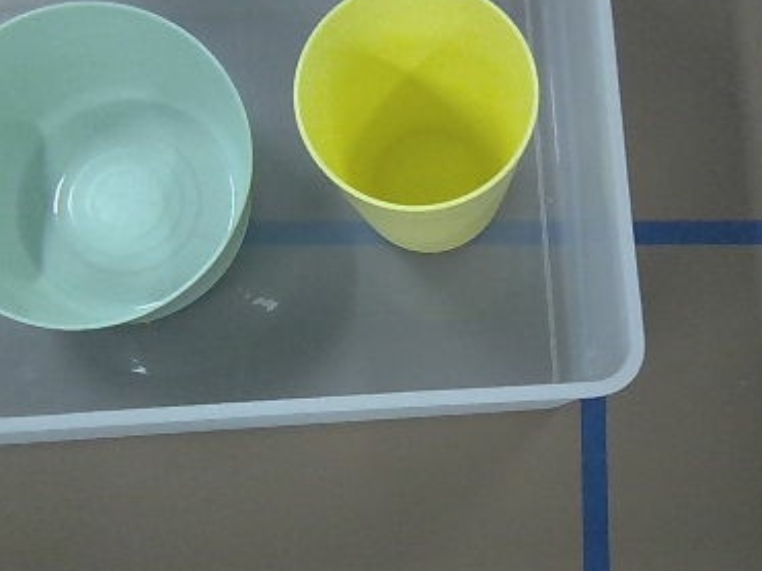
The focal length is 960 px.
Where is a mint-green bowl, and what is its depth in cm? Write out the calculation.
Location: (83, 163)
Opposite edges: (81, 3), (81, 329)
Apparent size = 329 - 3 = 326 px
Real size ~ 11.7 cm
Distance from the camera = focal length * real size / apparent size = 960 * 11.7 / 326 = 34.5 cm
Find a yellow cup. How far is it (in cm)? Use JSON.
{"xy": [417, 111], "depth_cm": 37.2}
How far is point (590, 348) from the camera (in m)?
0.339
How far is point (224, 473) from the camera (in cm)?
36.8
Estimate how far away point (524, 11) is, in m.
0.393
